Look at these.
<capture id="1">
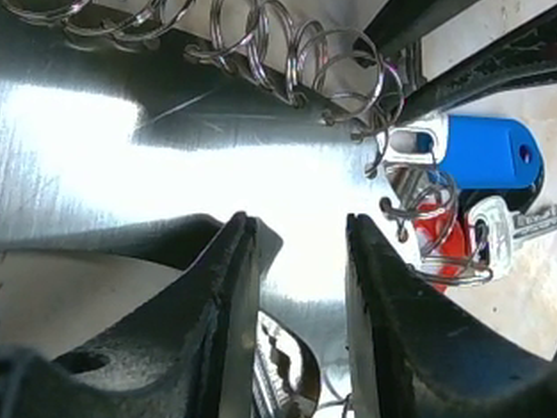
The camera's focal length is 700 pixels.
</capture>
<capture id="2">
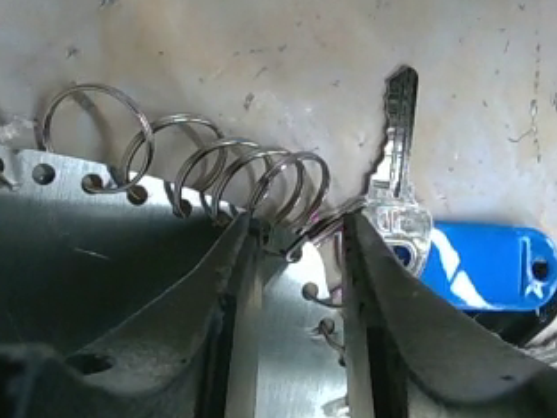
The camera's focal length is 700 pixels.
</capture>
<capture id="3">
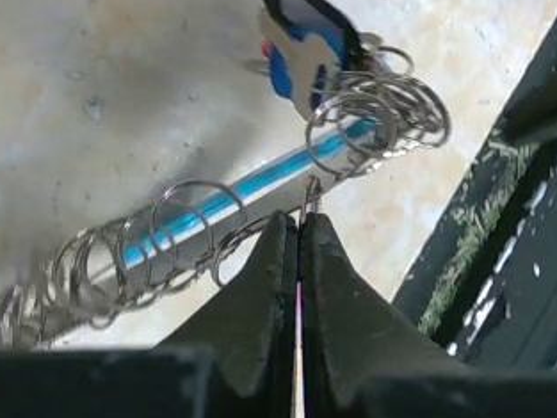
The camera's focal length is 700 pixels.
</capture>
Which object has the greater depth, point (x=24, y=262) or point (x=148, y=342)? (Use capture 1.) point (x=24, y=262)
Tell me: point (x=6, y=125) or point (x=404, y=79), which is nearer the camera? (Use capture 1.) point (x=6, y=125)
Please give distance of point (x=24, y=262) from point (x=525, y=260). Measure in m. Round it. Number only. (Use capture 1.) 0.16
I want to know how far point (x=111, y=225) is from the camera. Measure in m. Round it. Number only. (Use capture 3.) 0.28
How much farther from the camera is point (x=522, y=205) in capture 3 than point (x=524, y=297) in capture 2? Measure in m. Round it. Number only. 0.16
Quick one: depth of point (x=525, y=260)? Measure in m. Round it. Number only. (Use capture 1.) 0.23
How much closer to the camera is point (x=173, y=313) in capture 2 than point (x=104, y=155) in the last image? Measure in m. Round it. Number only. 0.18
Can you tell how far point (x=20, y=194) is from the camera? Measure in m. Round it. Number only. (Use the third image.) 0.27
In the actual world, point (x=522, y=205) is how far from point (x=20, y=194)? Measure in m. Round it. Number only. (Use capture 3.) 0.24
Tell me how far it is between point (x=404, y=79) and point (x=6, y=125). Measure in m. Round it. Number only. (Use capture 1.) 0.11
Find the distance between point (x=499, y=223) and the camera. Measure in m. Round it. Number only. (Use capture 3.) 0.36
